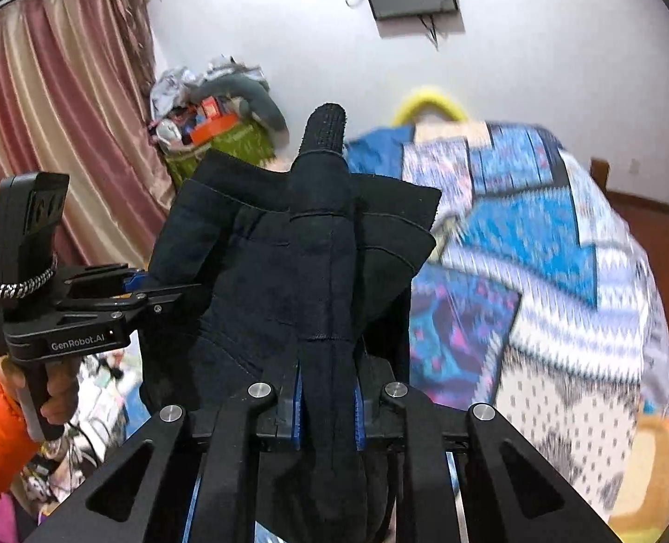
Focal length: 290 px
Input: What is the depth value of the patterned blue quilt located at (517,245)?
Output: Around 13.6 in.
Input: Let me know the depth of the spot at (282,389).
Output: Maybe 3.1 in.
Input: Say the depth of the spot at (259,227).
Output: The depth is 6.9 in.
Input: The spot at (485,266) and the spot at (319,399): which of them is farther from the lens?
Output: The spot at (485,266), by depth.
